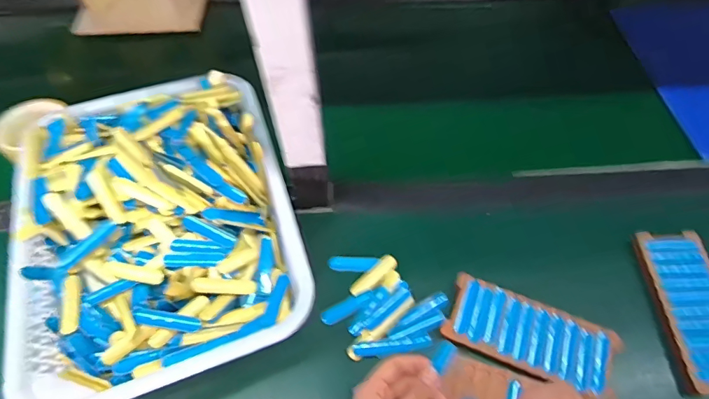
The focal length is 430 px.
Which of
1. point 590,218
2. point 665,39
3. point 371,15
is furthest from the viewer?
point 665,39

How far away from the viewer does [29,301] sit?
0.42 m

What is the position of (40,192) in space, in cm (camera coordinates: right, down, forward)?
(-32.8, -0.8, 46.2)

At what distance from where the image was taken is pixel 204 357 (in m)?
0.40

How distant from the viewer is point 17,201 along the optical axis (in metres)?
0.46

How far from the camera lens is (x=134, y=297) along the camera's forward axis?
43.7cm

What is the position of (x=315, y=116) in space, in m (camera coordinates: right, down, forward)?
(-0.036, -0.077, 0.395)

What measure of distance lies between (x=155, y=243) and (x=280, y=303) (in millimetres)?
150

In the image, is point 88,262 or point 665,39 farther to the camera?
point 665,39

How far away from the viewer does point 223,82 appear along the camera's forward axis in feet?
1.82

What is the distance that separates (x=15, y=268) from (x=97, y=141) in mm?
155

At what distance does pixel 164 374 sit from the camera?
0.39 metres

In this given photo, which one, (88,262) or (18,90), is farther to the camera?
(18,90)

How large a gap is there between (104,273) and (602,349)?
0.52 metres

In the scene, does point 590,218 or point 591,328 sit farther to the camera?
point 590,218

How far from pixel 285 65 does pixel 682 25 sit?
0.96 meters

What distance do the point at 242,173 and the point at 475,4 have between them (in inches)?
22.18

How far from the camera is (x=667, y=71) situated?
0.97 m

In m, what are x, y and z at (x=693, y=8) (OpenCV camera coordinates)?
(0.690, -0.389, 0.829)

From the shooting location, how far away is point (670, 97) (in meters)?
0.92

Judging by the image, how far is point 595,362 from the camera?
424mm

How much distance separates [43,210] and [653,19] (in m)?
1.21

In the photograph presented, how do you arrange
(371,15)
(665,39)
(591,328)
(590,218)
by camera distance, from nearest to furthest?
(591,328), (590,218), (371,15), (665,39)
